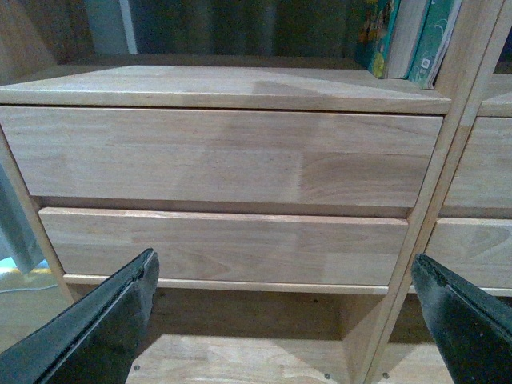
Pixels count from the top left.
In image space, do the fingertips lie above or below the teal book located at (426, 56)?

Below.

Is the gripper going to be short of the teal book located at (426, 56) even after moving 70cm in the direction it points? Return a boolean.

False

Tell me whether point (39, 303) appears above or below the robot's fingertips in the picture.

Below.

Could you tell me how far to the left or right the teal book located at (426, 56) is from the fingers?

Right: 212mm.

